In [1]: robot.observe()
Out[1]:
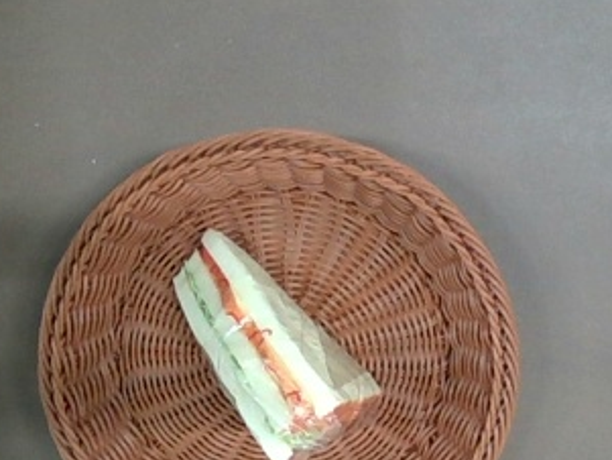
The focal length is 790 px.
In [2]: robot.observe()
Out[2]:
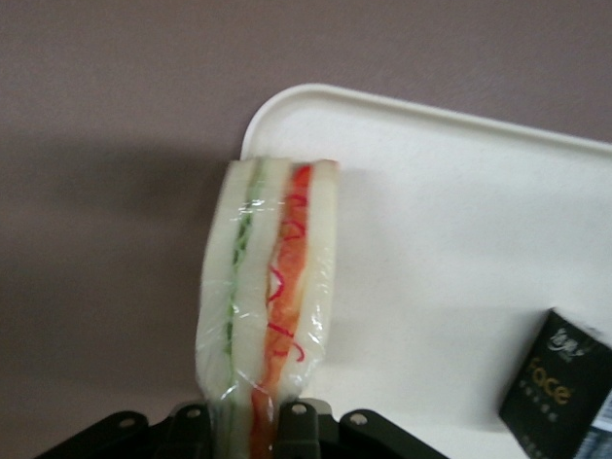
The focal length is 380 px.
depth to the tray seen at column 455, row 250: 20.2 cm
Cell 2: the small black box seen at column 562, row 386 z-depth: 18.3 cm
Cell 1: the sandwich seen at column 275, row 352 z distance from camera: 42.7 cm
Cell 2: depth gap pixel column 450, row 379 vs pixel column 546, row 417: 3.2 cm
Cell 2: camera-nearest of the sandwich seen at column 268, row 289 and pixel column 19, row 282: the sandwich seen at column 268, row 289
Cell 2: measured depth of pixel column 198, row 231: 20.1 cm
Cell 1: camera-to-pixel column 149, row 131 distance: 51.5 cm
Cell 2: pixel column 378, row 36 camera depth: 18.2 cm
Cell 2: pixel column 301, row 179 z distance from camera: 14.5 cm
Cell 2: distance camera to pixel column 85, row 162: 19.4 cm
